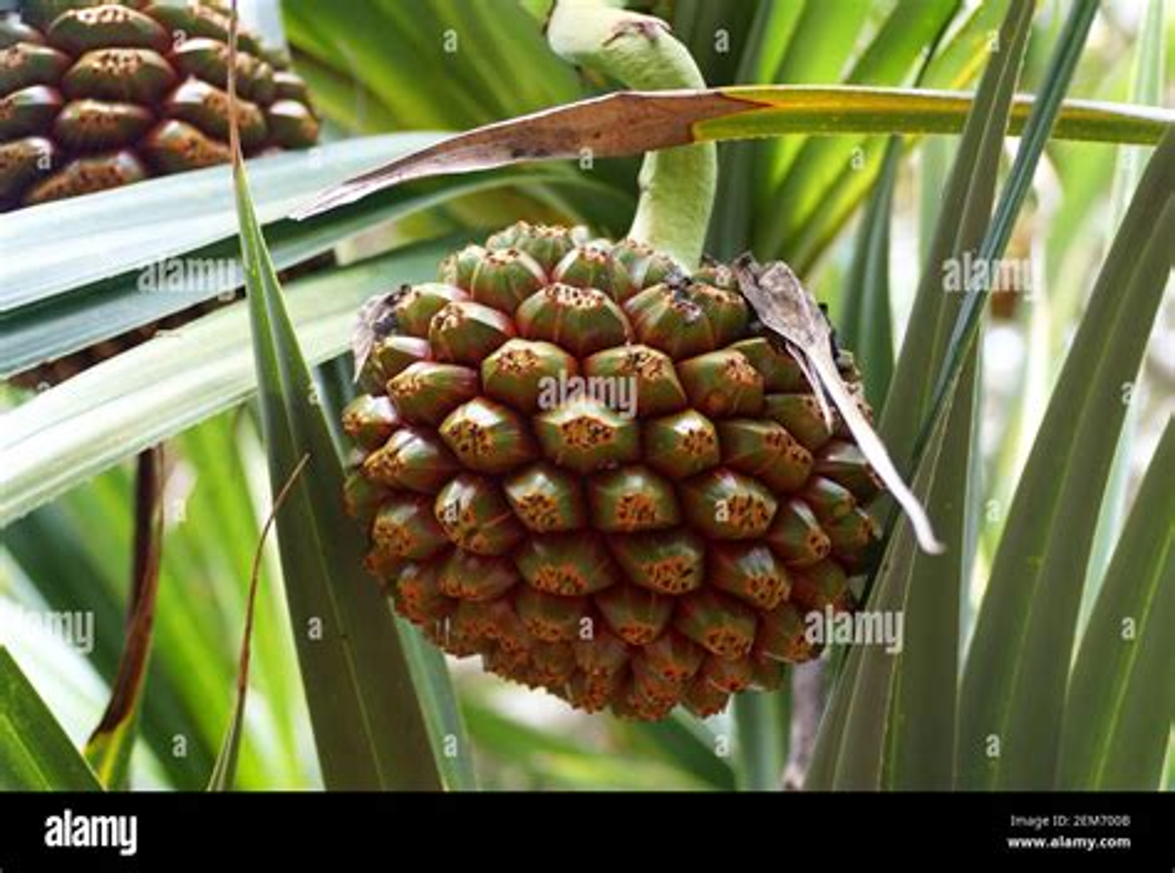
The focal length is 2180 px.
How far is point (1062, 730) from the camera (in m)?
0.764
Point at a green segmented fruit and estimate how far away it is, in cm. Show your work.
Pixel: (601, 477)
Edges: (368, 318), (849, 606)
Apparent span = sqrt((849 - 368)^2 + (606 - 318)^2) = 561 px
True span ≈ 18.0 cm
Distance from the camera = focal length * true span / apparent span = 2180 * 18.0 / 561 = 69.9 cm
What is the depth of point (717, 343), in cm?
70.5
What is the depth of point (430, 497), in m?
0.706
